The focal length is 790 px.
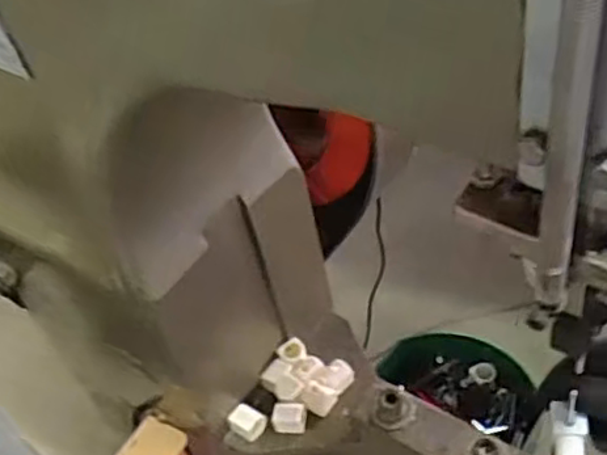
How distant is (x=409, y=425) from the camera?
1.905 ft

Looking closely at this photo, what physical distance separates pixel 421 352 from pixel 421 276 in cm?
116.4

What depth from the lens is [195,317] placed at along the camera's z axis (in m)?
0.66

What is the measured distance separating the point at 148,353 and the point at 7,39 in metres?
0.30

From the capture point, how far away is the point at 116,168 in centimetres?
44.7

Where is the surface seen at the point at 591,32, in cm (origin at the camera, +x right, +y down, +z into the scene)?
(7.7, -5.2, 20.5)

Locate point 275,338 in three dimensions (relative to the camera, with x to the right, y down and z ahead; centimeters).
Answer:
(-2.2, 9.5, 67.4)

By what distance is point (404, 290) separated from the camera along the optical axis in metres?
1.89

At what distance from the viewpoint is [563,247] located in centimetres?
26.0

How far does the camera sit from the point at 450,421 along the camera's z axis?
0.57 meters

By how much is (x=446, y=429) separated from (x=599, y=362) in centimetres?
16.6

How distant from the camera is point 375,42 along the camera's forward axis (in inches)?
13.38

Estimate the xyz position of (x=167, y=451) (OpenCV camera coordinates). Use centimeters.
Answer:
(-11.1, 18.5, 66.1)

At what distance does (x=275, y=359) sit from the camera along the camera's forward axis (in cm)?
67.3

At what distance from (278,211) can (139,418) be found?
0.26 metres

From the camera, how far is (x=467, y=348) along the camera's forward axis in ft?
2.31
